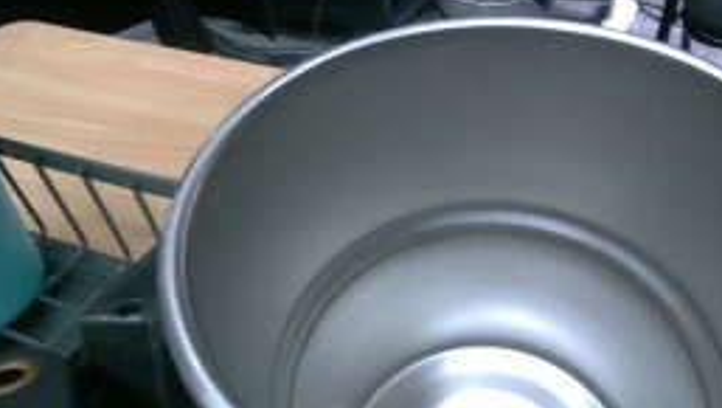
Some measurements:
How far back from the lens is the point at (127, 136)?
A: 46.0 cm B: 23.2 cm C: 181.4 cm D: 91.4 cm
A
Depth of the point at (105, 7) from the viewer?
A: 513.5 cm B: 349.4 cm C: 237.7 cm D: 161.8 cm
D
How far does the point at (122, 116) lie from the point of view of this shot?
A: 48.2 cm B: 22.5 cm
A
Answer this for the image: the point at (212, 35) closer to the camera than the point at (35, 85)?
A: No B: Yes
A
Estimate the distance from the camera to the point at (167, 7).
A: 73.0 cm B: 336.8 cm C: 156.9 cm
C
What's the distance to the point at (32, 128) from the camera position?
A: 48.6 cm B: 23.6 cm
A
